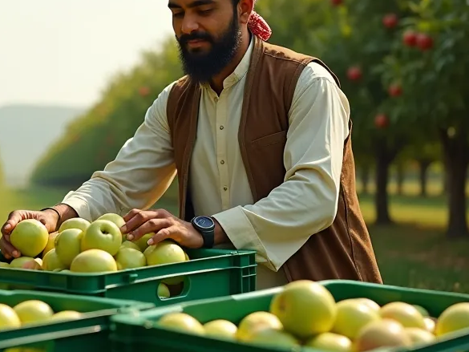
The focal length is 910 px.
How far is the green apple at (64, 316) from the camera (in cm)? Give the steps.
Endpoints: (51, 316), (81, 314)
True size ≈ 9.3 cm
Size in pixels = √((81 - 51)² + (316 - 314)²) = 30 px
Distance = focal length × true size / size in pixels = 910 × 9.3 / 30 = 282.1 cm
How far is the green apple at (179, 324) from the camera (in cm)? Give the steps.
Endpoints: (158, 320), (204, 331)
True size ≈ 14.1 cm
Size in pixels = √((204 - 158)² + (331 - 320)²) = 47 px
Distance = focal length × true size / size in pixels = 910 × 14.1 / 47 = 273.0 cm
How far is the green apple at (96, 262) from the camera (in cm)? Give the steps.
Endpoints: (69, 267), (117, 267)
True size ≈ 18.3 cm
Size in pixels = 117 - 69 = 48 px
Distance = focal length × true size / size in pixels = 910 × 18.3 / 48 = 346.9 cm
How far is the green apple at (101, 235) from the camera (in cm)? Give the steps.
Endpoints: (81, 237), (122, 237)
True size ≈ 16.7 cm
Size in pixels = 122 - 81 = 41 px
Distance = focal length × true size / size in pixels = 910 × 16.7 / 41 = 370.7 cm
